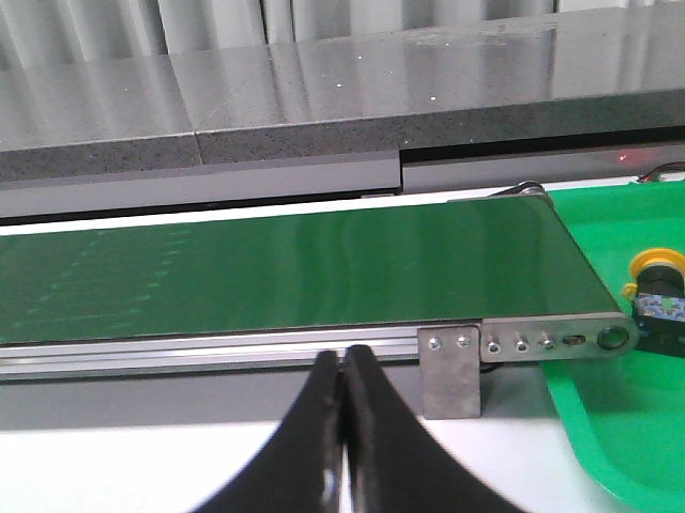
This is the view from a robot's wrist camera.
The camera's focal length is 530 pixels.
Operator: depth from camera for the button at (658, 294)
Robot: about 354mm
Operator: Please compare the green tray at (632, 417) and the spot at (676, 266) and say which is nearer to the camera.
Robot: the green tray at (632, 417)
Operator: How much more distant from the viewpoint is the spot at (600, 136) than the spot at (250, 220)?
Robot: about 139mm
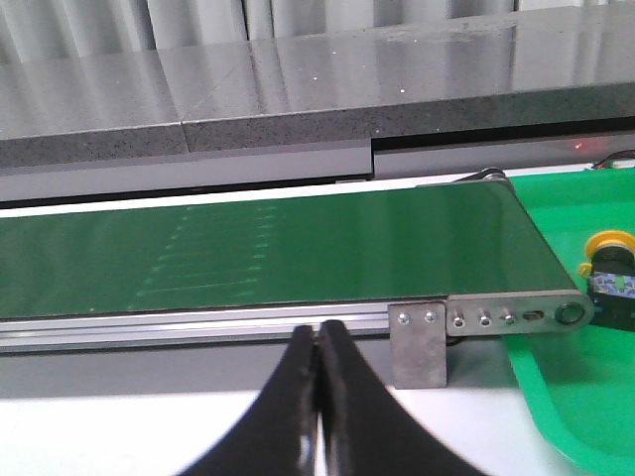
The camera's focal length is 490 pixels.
Operator: depth from camera for the button at (607, 268)
Robot: about 358mm
Operator: Please compare the spot at (272, 358) and the green tray at (566, 397) and say which is nearer to the camera.
Robot: the green tray at (566, 397)
Operator: How much more distant from the viewpoint is the spot at (259, 128) than the spot at (111, 292)?
Robot: about 241mm
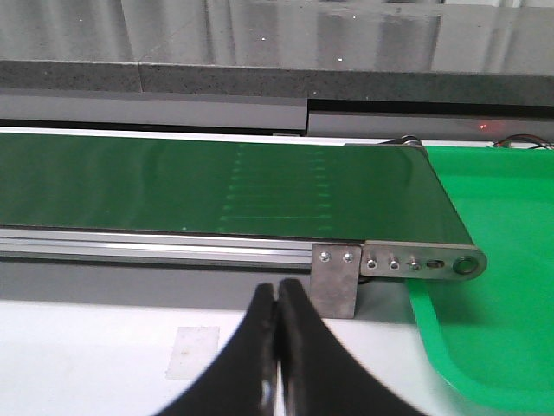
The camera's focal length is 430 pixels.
Operator: depth from camera for the green tray at (494, 285)
Robot: about 351mm
Operator: Please compare the spot at (361, 128) and the spot at (34, 186) and say which is nearer to the camera.
Robot: the spot at (34, 186)
Operator: How much more distant from the viewpoint is the spot at (398, 290) than the spot at (269, 368)?
Robot: about 275mm
